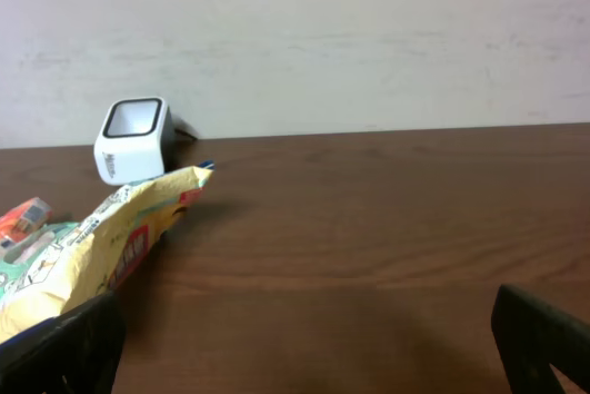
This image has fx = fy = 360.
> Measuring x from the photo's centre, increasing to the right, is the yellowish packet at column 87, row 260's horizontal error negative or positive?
negative
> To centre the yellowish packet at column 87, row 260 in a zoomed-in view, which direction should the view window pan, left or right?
left
